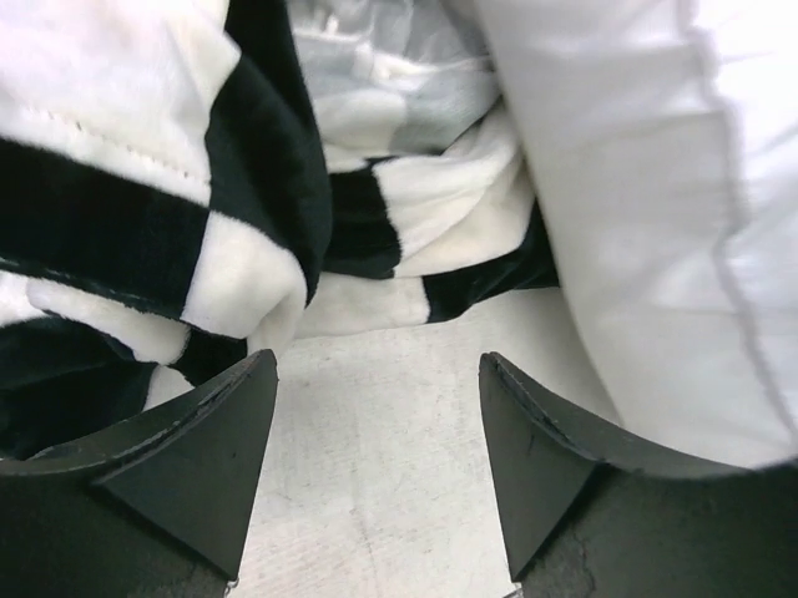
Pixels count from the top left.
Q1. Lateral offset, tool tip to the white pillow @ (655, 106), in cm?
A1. Right: 11.5 centimeters

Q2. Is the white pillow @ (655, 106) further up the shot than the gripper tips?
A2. Yes

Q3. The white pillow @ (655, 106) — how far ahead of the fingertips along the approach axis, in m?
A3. 0.119 meters

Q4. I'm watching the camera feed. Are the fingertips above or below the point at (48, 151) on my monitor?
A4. Below

